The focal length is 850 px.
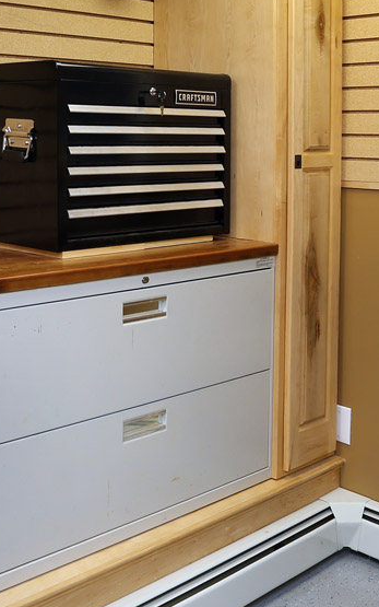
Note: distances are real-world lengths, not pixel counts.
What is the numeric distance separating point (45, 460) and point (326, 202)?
1.45 metres

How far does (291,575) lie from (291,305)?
0.93 meters

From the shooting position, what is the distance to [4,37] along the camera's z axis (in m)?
2.80

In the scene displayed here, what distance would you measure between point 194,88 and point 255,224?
1.75 feet

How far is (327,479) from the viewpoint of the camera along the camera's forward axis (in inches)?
132

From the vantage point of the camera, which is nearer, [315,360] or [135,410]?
[135,410]

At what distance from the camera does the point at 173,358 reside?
2.68 meters

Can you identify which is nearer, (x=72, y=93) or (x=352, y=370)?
(x=72, y=93)

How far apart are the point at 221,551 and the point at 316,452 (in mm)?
638

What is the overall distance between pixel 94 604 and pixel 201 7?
2.06 m

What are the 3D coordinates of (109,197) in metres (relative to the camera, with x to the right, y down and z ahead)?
(-0.25, -0.33, 2.62)

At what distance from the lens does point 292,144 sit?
296 cm

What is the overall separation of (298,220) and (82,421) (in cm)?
111

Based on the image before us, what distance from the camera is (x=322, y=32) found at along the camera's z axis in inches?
119

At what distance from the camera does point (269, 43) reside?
2.88 metres

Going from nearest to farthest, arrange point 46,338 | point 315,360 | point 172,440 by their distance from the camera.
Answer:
point 46,338 → point 172,440 → point 315,360

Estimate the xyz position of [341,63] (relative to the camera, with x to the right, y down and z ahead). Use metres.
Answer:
(0.56, -0.88, 3.14)

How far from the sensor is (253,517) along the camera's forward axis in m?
3.00

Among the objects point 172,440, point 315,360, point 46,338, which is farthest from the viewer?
point 315,360

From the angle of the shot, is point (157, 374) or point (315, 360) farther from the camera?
point (315, 360)

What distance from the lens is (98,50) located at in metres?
3.10

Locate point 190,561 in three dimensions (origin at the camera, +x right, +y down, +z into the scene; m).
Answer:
(0.00, 0.82, 2.77)

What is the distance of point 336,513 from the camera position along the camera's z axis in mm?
3229
